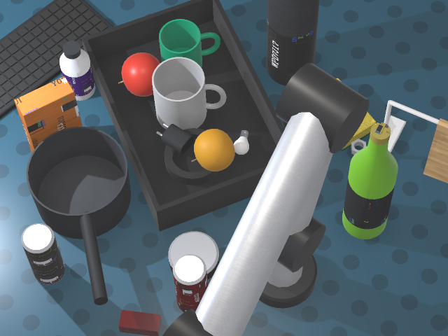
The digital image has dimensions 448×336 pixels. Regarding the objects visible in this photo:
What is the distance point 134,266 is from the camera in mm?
2036

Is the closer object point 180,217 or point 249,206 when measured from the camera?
point 249,206

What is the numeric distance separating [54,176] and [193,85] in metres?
0.298

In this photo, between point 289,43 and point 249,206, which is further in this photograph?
point 289,43

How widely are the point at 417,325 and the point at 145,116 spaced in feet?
2.006

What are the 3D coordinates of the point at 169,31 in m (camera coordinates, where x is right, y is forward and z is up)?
(-0.098, 2.182, 0.248)

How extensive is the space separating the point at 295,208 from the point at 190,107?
0.544 m

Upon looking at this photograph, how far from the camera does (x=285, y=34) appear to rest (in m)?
2.061

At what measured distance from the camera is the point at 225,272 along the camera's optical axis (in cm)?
154.8

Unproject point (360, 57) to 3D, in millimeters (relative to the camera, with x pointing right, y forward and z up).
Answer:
(252, 2228, 204)

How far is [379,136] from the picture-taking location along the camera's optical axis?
1800mm

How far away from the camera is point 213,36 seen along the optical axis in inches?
85.30

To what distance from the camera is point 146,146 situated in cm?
214.4

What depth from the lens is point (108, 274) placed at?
203.0 cm

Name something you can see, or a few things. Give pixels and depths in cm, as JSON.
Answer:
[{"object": "bulb", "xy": [242, 143], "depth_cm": 211.0}]

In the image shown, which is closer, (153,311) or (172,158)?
(153,311)

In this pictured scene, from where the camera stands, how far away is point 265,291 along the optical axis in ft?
6.468

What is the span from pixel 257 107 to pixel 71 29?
1.257 ft
